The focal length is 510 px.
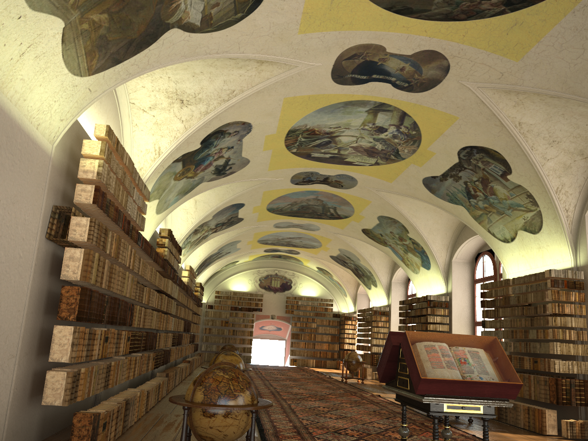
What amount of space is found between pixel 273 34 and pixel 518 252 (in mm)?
10064

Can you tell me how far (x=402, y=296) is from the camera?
2787 centimetres

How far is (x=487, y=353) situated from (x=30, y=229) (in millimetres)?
6027

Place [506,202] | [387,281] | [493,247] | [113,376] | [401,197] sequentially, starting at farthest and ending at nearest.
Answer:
[387,281], [401,197], [493,247], [506,202], [113,376]

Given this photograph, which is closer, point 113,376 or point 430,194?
point 113,376

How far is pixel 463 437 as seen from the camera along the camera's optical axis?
10.4m

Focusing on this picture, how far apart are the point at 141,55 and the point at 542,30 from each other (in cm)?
671

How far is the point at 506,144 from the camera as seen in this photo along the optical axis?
12291 millimetres

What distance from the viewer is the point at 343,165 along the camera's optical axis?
55.1 ft

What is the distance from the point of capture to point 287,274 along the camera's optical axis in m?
37.4

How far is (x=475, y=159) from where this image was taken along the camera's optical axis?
13.6m

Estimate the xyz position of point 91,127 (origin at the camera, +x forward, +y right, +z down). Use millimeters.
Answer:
(9010, -3582, -1831)

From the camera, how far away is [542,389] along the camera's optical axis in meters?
12.2

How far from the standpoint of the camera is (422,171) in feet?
51.3

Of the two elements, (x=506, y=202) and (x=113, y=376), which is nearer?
(x=113, y=376)

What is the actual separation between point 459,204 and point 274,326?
78.2ft

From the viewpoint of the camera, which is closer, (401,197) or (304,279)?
(401,197)

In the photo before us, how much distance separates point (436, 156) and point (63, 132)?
1027 cm

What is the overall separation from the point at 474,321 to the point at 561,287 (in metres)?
8.07

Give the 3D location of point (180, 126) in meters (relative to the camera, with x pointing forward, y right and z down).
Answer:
(11.31, -2.53, -2.31)

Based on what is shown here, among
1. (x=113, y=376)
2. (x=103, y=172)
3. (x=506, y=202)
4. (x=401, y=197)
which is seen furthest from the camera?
(x=401, y=197)

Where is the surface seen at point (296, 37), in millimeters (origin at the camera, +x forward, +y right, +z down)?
(9332, 47, -3549)

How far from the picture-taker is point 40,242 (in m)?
7.15
